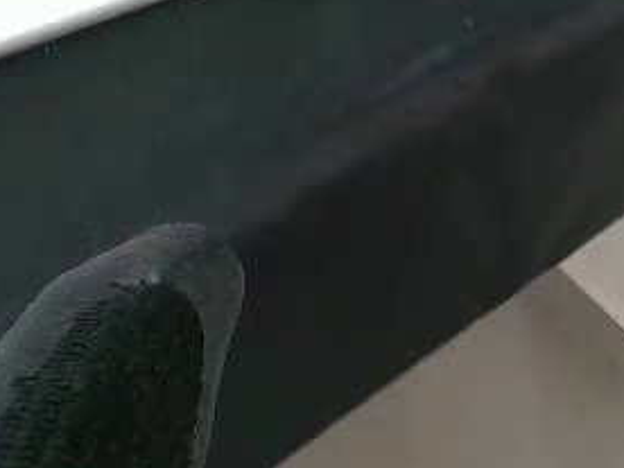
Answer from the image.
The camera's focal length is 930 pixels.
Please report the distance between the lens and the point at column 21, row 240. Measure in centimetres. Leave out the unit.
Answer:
19.7
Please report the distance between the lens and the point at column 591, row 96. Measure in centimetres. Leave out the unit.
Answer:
25.7
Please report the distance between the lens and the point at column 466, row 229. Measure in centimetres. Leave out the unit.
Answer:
25.9
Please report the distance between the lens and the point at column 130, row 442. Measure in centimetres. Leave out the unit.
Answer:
7.8
